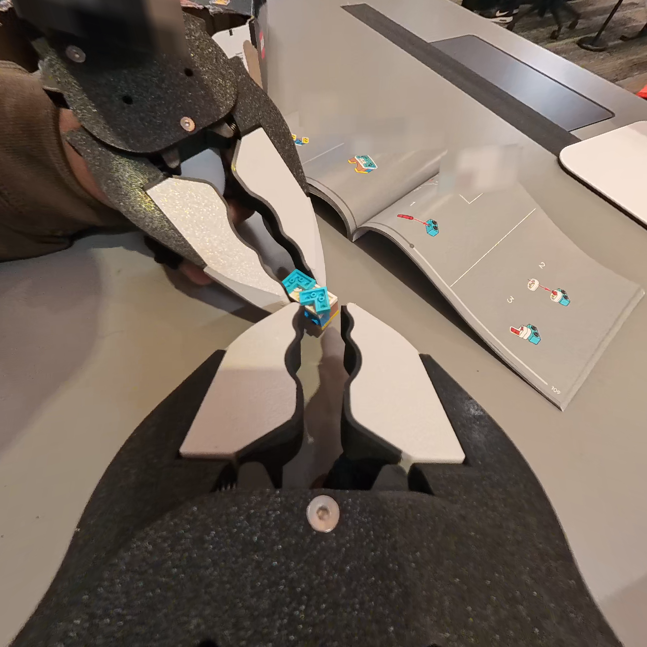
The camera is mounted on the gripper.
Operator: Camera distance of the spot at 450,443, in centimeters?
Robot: The depth is 6.7 cm.
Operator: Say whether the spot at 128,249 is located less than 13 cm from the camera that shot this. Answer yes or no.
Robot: No
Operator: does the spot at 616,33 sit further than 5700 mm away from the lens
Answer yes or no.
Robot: No
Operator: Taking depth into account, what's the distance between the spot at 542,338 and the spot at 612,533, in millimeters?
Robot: Roughly 104 mm in a straight line.
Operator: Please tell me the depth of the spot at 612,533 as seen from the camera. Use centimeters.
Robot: Estimated at 13.4 cm.
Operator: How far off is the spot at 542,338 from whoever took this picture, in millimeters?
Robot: The spot at 542,338 sits about 179 mm away.
